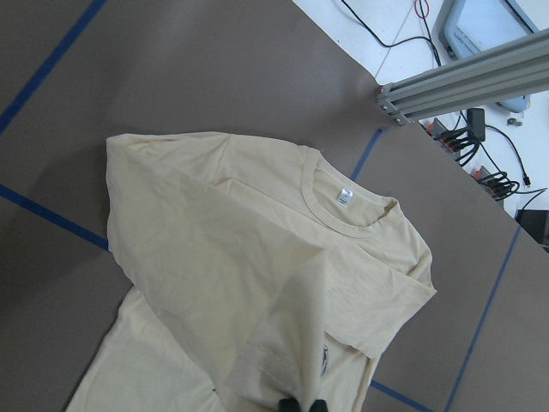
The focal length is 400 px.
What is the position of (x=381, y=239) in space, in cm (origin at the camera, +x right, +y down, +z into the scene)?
(16.6, 4.9, 62.4)

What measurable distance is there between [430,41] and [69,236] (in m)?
0.761

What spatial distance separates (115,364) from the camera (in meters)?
0.445

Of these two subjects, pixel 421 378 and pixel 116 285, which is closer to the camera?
pixel 116 285

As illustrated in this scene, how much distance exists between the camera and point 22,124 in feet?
1.318

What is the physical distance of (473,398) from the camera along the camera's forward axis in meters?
0.741

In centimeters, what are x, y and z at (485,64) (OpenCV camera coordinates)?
(24.4, -16.6, 46.0)

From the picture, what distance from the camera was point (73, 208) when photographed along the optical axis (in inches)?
16.69

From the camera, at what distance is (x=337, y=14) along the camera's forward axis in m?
0.711

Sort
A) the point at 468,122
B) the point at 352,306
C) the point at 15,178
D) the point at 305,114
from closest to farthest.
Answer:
the point at 15,178, the point at 305,114, the point at 352,306, the point at 468,122

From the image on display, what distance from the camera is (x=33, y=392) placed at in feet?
1.344

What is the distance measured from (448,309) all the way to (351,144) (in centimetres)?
35.0

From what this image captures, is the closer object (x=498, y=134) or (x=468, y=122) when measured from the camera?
(x=468, y=122)

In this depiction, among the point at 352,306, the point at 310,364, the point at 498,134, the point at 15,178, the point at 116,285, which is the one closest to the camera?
the point at 310,364

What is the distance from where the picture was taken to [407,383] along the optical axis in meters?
0.659

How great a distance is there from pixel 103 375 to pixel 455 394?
1.973 ft

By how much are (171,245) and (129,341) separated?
0.245m

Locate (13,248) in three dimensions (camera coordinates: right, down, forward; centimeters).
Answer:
(-26.2, 4.0, 39.9)

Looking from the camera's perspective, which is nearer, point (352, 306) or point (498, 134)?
point (352, 306)

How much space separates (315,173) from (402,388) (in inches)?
15.25

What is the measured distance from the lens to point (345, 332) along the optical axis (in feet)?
1.916

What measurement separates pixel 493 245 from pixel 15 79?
0.794 m

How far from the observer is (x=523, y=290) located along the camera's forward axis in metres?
0.808
